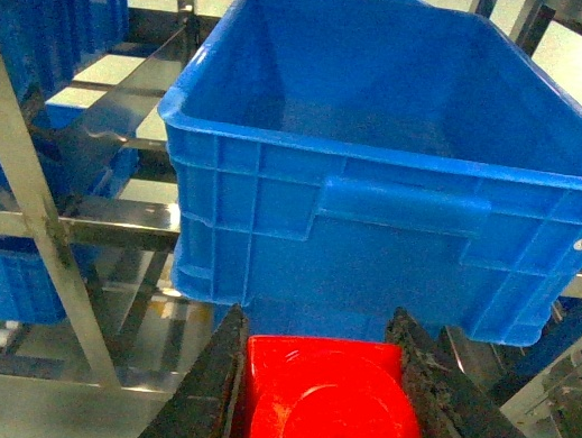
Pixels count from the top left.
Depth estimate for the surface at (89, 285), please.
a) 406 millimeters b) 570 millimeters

b

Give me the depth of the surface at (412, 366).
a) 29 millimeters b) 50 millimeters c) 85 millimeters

c

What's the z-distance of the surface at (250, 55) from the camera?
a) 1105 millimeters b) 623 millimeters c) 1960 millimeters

b

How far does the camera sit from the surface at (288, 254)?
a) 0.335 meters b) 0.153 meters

a

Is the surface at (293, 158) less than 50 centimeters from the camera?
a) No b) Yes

b

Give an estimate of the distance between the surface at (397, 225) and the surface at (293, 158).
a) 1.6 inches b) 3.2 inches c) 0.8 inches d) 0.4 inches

b

